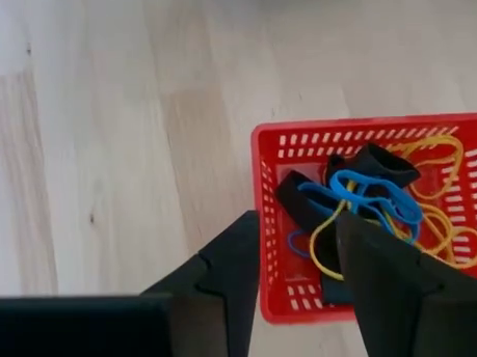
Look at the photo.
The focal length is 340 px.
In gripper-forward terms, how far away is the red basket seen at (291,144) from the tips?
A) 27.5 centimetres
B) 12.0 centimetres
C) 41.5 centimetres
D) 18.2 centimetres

B

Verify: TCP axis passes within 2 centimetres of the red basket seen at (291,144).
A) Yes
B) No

A

